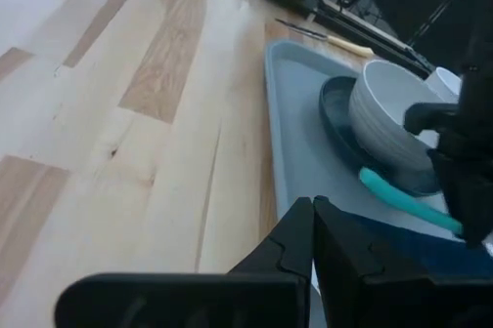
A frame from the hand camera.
**To centre the dark round plate at pixel column 418, row 183, which direction would be counterproductive to pan, left or right? Return JSON.**
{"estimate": "left"}

**If only the left half of the picture were blacked out, would the white cup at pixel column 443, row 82 be mostly blacked out too? Return JSON.**
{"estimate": "no"}

**If only the left half of the picture were kept, would the white cup be cropped out? Return JSON.**
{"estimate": "yes"}

